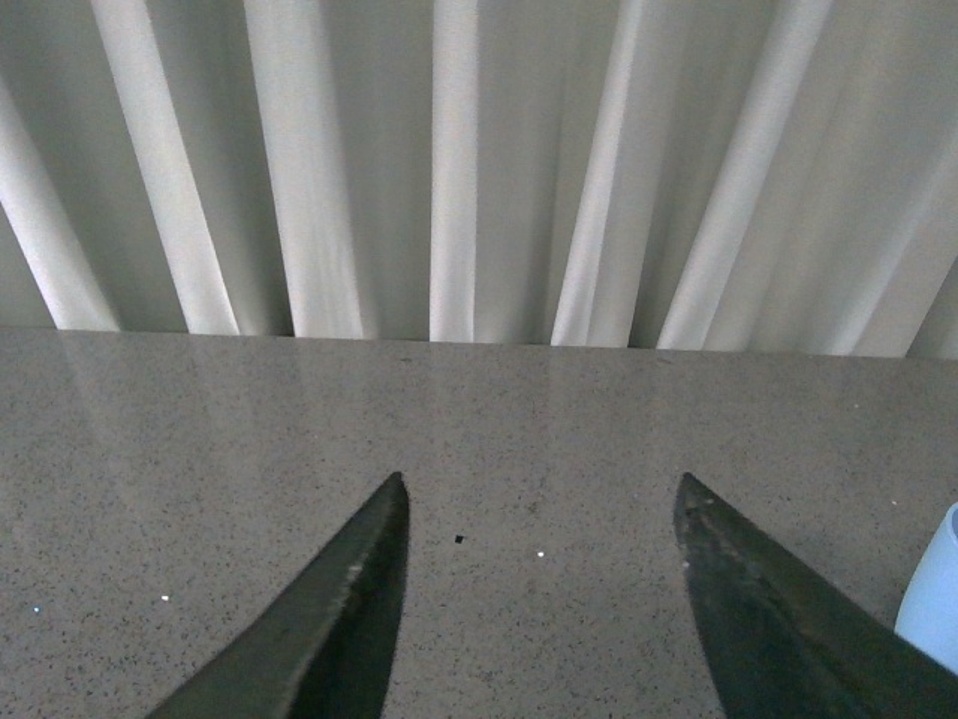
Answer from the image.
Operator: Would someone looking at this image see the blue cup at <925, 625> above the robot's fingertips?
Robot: no
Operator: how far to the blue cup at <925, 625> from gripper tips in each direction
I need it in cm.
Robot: right: 24.6, down: 22.6 and forward: 14.1
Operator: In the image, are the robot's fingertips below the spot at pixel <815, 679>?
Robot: no
